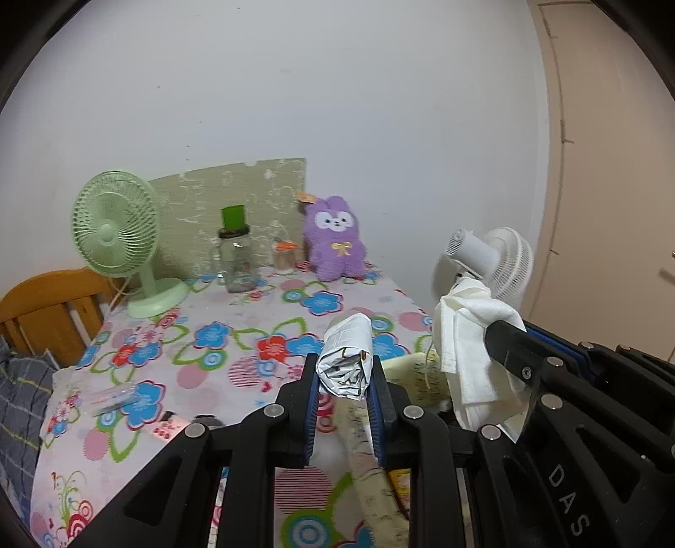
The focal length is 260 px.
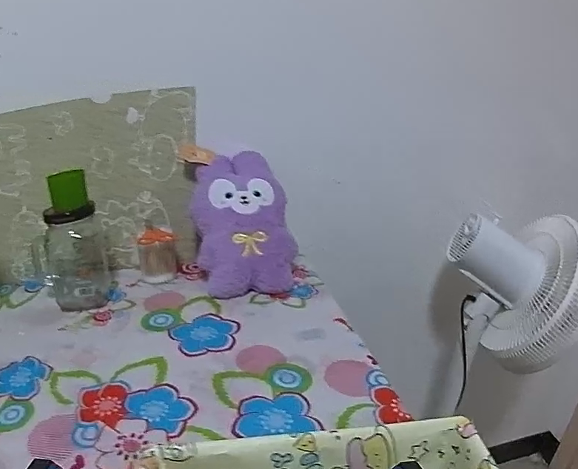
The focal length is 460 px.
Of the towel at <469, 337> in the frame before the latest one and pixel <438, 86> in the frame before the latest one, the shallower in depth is the towel at <469, 337> in the frame before the latest one.
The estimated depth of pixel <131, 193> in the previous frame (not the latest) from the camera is 32 cm.
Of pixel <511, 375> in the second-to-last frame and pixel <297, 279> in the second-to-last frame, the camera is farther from pixel <297, 279> in the second-to-last frame.
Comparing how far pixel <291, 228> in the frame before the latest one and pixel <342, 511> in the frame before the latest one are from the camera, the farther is pixel <291, 228> in the frame before the latest one.
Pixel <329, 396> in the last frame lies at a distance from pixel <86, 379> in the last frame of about 25 cm.
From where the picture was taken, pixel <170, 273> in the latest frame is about 66 cm away.
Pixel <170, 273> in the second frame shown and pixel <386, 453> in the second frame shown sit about 49 cm from each other.
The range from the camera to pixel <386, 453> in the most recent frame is 24 cm.
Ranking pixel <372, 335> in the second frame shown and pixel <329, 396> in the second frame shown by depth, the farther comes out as pixel <372, 335> in the second frame shown.
